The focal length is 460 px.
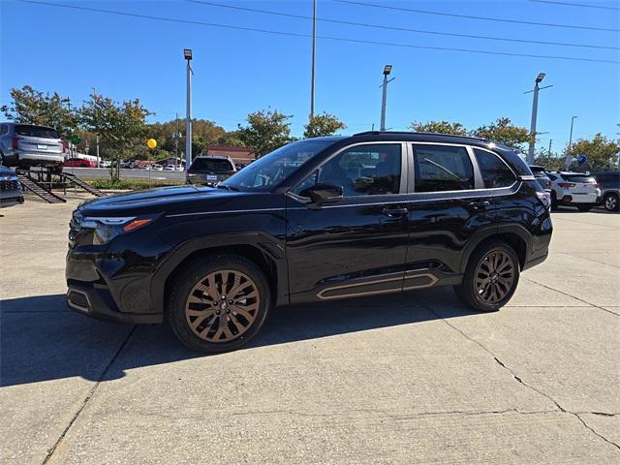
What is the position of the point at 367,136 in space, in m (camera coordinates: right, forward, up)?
(0.55, 4.45, 0.92)

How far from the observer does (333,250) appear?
4.08m

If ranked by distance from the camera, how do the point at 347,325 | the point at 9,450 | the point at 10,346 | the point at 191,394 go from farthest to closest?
the point at 347,325, the point at 10,346, the point at 191,394, the point at 9,450

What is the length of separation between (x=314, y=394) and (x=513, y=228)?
3086 mm

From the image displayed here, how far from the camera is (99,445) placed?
2609 millimetres

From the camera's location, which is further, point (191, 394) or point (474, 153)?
point (474, 153)

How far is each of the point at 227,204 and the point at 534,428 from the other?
2.68 metres

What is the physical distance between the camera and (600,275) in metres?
7.25

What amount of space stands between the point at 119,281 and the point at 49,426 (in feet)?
3.57

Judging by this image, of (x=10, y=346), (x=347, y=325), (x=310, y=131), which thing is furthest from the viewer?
(x=310, y=131)

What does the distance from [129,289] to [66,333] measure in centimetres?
114

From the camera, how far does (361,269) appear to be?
14.0 ft

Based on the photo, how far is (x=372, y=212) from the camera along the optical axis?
4.25m

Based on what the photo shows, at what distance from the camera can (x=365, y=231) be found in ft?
13.8

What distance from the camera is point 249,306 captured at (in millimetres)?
3875

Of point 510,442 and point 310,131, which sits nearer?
point 510,442

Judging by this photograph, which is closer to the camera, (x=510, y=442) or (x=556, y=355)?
(x=510, y=442)

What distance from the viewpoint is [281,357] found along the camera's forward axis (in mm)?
3818

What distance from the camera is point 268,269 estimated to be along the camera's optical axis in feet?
13.0

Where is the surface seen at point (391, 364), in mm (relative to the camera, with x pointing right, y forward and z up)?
(661, 3754, -1068)

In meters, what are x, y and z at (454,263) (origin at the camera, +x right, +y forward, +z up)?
(1.49, 4.79, -0.31)

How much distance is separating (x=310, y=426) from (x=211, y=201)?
1.89 metres

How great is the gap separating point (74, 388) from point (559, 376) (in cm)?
363
